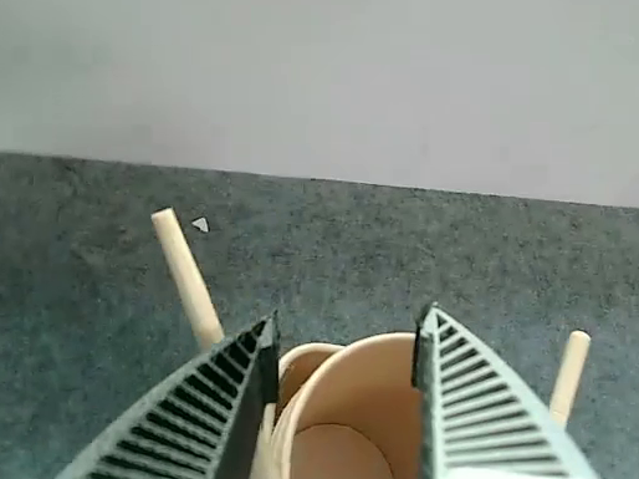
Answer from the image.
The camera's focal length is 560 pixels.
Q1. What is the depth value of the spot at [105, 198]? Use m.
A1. around 0.369 metres

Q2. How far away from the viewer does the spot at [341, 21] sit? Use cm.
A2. around 31.9 centimetres

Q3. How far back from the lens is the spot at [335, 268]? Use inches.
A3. around 15.2 inches

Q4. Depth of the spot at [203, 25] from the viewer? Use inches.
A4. around 12.3 inches

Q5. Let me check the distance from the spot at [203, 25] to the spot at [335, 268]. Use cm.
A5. around 17.4 centimetres

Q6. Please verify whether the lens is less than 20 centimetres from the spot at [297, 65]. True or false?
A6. false

